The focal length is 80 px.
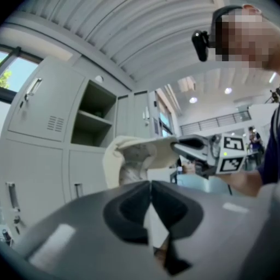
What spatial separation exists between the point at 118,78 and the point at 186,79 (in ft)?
13.11

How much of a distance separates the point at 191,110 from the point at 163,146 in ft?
22.16

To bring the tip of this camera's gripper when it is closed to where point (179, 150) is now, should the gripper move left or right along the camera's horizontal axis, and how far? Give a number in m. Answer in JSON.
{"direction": "right", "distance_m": 0.089}

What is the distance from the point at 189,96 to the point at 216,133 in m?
3.24

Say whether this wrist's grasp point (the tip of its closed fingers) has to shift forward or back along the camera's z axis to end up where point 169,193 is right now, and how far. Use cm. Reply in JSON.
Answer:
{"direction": "back", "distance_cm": 3.8}

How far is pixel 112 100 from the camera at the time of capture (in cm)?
65.5

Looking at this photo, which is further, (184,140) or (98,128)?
(98,128)

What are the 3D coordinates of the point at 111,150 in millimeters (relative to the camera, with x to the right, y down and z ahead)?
(-71, 27, 203)

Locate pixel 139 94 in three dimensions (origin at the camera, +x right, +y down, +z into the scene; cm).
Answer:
(-0.7, -34.5, 57.6)

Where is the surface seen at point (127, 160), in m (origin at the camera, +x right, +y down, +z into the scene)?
(-0.044, 0.067, 0.272)

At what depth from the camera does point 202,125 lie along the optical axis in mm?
4958

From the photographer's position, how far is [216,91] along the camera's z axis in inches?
137.63

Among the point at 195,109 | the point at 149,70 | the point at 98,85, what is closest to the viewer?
the point at 98,85

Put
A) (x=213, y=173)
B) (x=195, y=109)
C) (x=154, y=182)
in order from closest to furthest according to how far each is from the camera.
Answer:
1. (x=154, y=182)
2. (x=213, y=173)
3. (x=195, y=109)

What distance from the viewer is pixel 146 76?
139.3 centimetres

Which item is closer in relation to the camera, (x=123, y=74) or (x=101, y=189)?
(x=101, y=189)

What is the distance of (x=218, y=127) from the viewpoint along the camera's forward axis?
14.012 feet

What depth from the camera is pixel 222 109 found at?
13.656 feet

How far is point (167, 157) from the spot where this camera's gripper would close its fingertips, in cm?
16.9

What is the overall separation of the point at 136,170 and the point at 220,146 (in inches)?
10.32

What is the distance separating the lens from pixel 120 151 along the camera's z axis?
0.701ft

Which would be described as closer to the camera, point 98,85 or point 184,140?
point 184,140

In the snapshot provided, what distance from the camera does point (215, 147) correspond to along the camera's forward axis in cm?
15.5

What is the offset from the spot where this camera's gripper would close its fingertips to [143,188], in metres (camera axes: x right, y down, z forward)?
(-0.017, 0.003, -0.019)

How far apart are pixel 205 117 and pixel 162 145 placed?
6.40 metres

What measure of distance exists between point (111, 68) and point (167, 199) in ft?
5.42

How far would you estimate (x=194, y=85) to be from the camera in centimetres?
347.2
